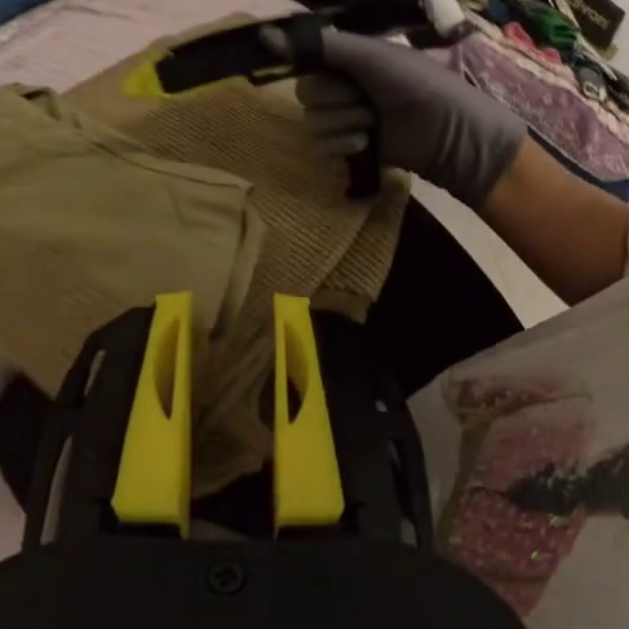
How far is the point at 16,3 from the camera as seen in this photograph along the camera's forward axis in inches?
31.27

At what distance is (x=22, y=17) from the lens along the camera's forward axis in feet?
2.818

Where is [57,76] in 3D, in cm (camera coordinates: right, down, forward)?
(-71.9, -71.1, 73.8)

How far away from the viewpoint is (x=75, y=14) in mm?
903

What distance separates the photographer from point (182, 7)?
1.032m

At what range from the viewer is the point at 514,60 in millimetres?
1846

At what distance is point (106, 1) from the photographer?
3.200 ft

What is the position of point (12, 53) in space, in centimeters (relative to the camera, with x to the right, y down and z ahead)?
(-99.3, -92.4, 74.9)

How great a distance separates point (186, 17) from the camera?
993mm

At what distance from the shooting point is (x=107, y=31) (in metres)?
0.876

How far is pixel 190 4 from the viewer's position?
1050mm
